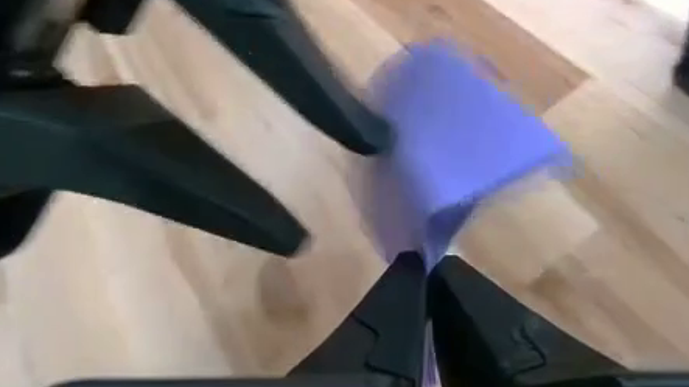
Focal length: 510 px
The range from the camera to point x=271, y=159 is 9in.
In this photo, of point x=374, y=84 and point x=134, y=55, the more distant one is point x=134, y=55.
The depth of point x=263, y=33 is 4in.
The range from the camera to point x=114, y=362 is 9in.
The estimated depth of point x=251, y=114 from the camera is 10in.
